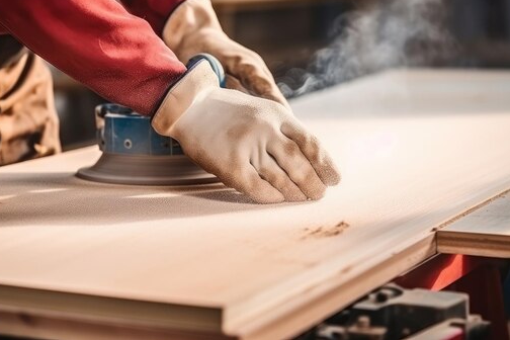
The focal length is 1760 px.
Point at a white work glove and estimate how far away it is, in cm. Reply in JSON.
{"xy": [245, 139], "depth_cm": 178.9}
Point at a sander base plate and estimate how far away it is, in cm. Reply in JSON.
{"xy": [146, 170], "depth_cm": 195.5}
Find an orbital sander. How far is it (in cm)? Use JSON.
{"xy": [143, 148], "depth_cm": 196.4}
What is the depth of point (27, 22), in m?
1.764
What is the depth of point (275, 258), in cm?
159.3
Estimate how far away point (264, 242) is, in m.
1.657
